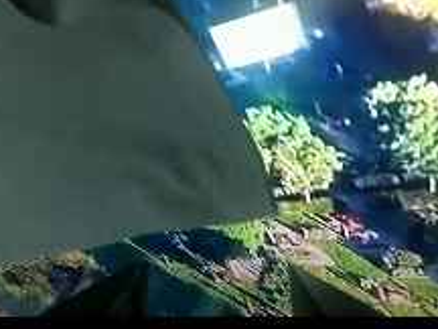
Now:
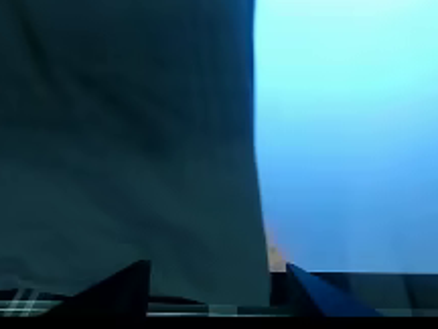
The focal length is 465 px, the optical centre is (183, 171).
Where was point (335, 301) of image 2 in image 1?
on the gripper
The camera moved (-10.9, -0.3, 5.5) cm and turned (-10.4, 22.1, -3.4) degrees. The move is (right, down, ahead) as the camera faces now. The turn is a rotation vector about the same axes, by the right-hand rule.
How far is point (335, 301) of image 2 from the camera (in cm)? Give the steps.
Match in image 1: it moves with the camera, so can't triangulate
Estimated depth ≈ 12.6 cm
